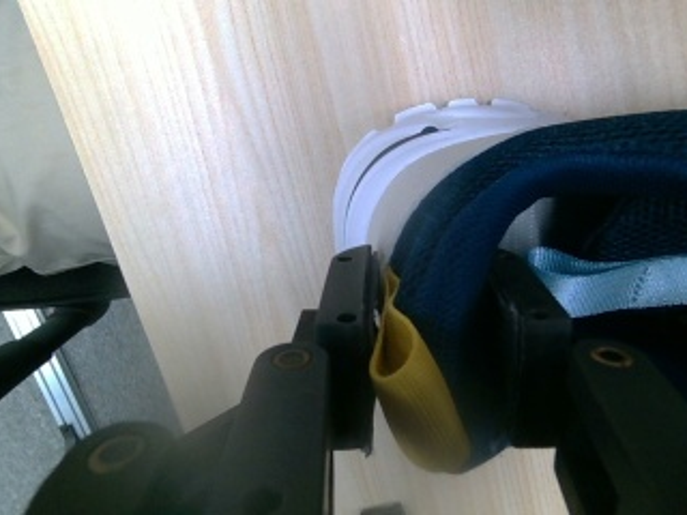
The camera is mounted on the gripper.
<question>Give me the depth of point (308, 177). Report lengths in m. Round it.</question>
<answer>0.18 m</answer>
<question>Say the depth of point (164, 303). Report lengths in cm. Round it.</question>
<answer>21 cm</answer>
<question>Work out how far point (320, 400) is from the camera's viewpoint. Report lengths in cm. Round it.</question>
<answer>6 cm</answer>
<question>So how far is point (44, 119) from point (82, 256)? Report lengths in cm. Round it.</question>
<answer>10 cm</answer>
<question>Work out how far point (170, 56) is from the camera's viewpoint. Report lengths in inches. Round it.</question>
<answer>7 in</answer>
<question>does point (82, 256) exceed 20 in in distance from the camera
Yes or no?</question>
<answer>no</answer>
